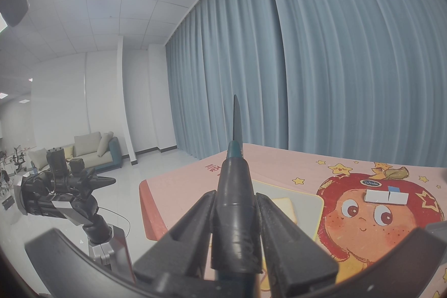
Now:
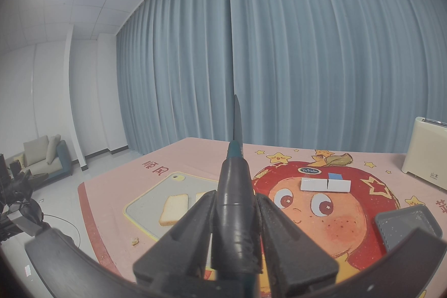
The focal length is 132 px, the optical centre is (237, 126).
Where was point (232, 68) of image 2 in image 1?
[284, 75]
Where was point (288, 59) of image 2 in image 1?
[342, 65]
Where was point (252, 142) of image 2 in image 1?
[306, 151]
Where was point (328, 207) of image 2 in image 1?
[388, 217]
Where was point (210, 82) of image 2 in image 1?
[262, 89]
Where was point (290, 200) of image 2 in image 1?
[356, 210]
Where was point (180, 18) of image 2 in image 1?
[228, 27]
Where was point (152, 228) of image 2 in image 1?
hidden
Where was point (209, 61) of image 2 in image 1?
[261, 68]
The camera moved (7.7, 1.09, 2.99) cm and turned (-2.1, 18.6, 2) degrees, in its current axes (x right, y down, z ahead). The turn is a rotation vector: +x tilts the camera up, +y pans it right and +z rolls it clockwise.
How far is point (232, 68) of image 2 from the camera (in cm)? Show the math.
Match in image 1: (284, 75)
Lens distortion: too large to triangulate
Depth by eye ≈ 105.0 cm
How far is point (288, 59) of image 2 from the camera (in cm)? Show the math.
Match in image 1: (342, 65)
Lens distortion: too large to triangulate
Depth by eye ≈ 83.0 cm
